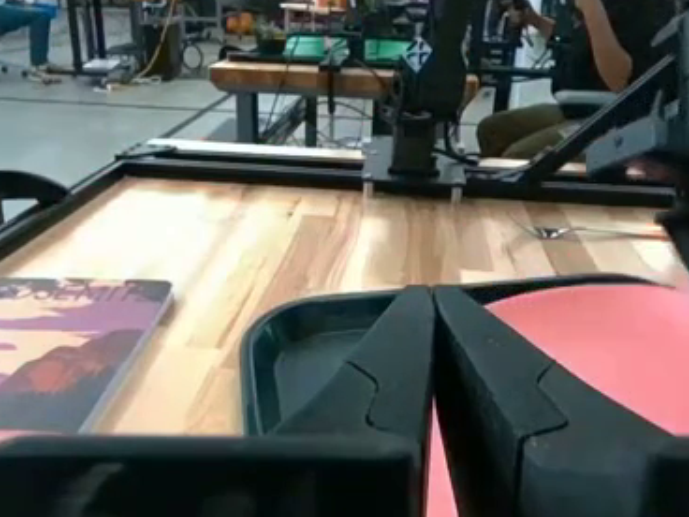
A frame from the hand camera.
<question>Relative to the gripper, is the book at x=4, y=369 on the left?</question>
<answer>Yep.</answer>
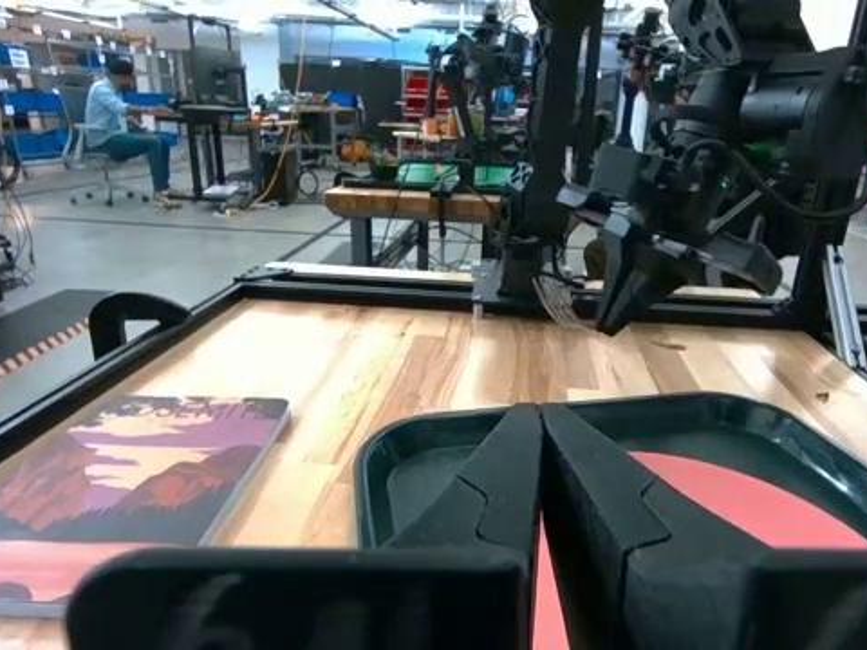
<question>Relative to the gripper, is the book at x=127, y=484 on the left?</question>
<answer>Yep.</answer>
